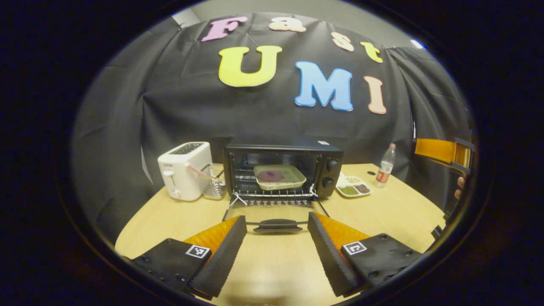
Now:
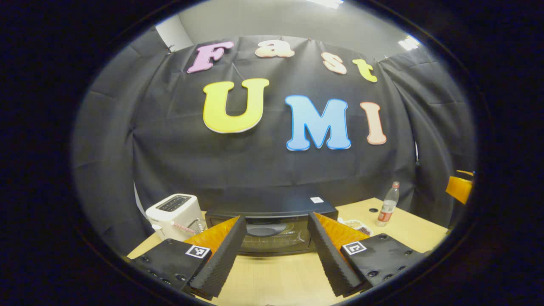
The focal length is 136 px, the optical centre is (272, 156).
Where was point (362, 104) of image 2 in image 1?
[365, 77]
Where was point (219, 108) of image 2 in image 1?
[234, 66]
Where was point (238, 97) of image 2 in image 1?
[252, 59]
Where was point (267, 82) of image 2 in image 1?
[280, 49]
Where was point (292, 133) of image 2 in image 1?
[301, 91]
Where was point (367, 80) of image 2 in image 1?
[373, 60]
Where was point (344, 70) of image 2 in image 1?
[351, 48]
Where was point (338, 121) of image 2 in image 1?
[343, 87]
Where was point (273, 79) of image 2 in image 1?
[285, 47]
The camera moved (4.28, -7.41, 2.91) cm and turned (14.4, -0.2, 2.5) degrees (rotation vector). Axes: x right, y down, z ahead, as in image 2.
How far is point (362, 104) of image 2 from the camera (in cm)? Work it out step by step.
In image 1: (365, 77)
Lens distortion: too large to triangulate
Estimated depth: about 73.3 cm
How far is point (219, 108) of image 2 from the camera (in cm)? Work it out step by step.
In image 1: (234, 66)
Lens distortion: too large to triangulate
Estimated depth: about 62.7 cm
